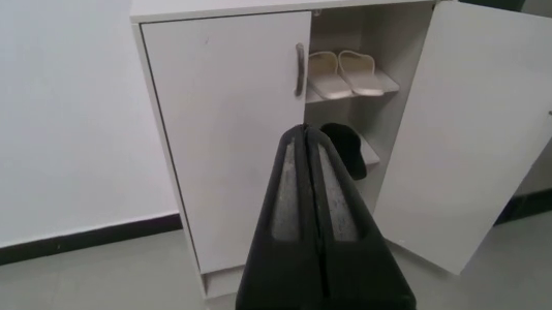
camera to the surface at <294, 55> distance pls
A rough figure will do. Answer: I'd estimate 514 mm.
the depth at the surface at <231, 173>? A rough figure will do. Answer: Somewhere near 627 mm.
Answer this for the image: the surface at <117, 134> closer to the camera than the surface at <438, 59>? True or false? Answer: False
Length of the straight line joining the surface at <485, 245> and the surface at <117, 134>? A rough figure will do. Answer: Straight line: 1140 mm.
